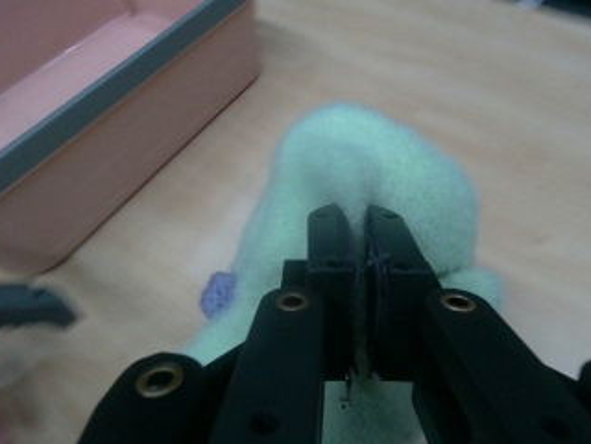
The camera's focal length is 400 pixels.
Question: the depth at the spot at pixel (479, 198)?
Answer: 26.2 cm

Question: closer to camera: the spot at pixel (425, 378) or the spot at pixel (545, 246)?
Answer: The spot at pixel (425, 378)

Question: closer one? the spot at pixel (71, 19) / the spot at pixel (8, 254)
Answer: The spot at pixel (8, 254)

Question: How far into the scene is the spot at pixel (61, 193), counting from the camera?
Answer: 22.6 cm

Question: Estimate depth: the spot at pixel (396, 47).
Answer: 35.0 cm

